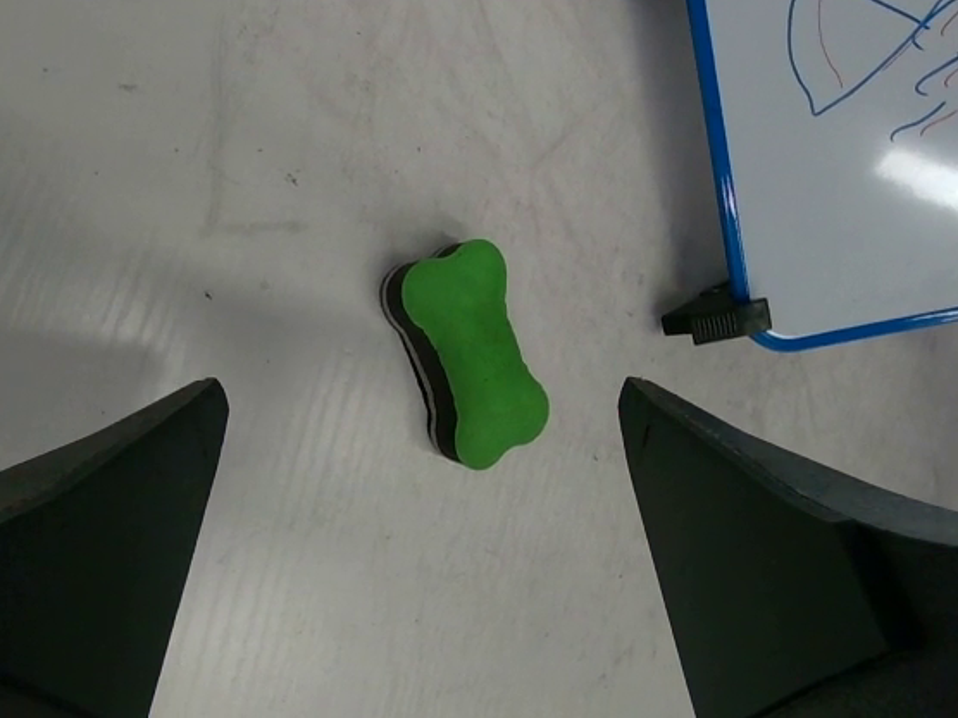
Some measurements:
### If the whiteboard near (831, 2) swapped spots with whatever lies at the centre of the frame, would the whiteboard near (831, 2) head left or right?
left

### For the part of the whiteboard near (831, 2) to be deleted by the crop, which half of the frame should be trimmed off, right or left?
right

